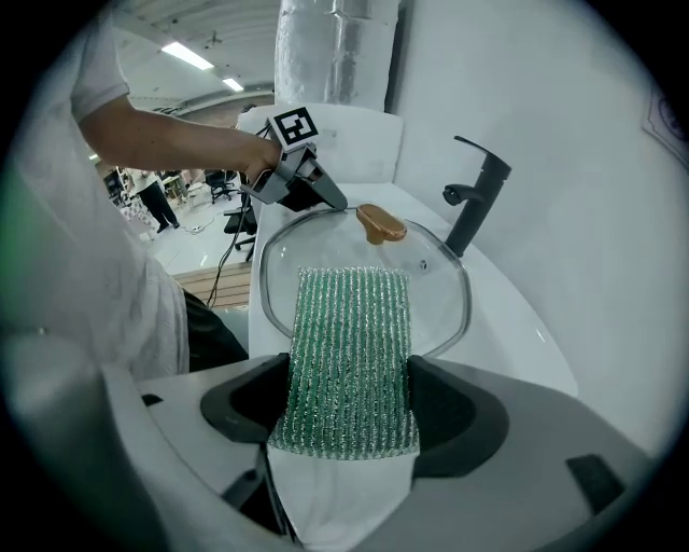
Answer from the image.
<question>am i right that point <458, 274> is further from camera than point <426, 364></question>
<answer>yep</answer>
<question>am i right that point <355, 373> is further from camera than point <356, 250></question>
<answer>nope</answer>
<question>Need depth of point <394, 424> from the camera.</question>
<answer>0.064 metres</answer>
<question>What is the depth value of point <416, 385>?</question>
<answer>0.068 metres</answer>
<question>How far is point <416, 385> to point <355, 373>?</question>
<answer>0.031 metres</answer>
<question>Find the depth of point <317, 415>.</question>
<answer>0.066 metres</answer>
